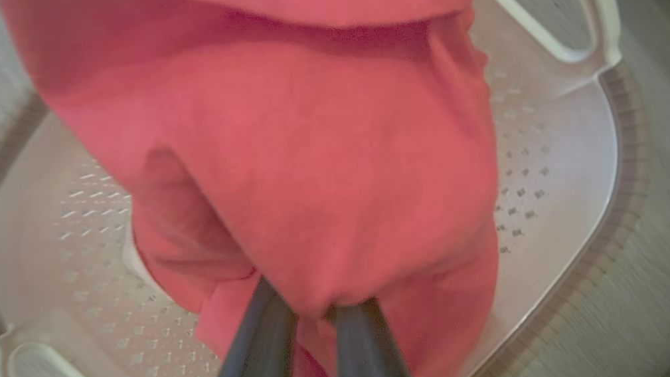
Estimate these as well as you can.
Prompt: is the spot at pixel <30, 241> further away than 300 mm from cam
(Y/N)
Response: N

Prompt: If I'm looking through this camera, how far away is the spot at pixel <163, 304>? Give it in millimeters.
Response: 243 mm

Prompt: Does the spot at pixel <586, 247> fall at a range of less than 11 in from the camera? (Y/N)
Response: Y

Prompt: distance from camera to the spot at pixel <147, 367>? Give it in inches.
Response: 8.2 in

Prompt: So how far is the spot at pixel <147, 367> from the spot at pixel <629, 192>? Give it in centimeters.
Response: 28.7 cm

